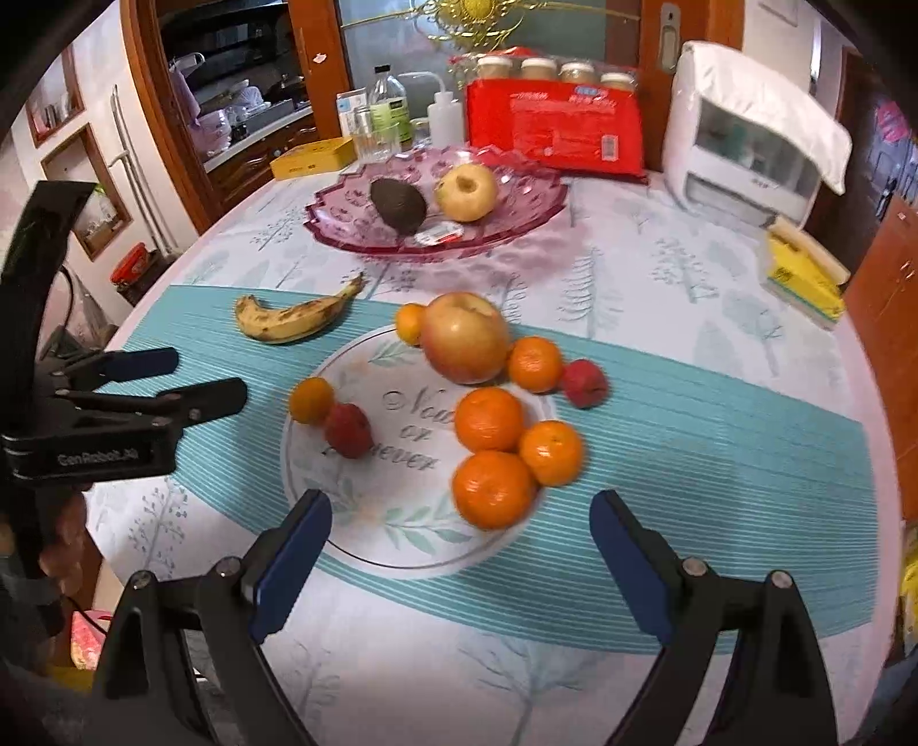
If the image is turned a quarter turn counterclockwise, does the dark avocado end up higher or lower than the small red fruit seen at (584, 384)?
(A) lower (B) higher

A

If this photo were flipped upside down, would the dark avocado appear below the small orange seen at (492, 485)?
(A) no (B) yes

B

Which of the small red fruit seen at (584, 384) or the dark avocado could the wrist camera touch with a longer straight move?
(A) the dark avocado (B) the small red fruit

A

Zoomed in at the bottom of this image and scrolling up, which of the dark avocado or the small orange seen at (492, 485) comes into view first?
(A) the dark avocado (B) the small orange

B

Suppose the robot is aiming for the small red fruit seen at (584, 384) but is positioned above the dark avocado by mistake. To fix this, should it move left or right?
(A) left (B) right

B

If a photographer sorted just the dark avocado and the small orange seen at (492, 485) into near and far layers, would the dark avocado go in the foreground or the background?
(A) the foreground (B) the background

B

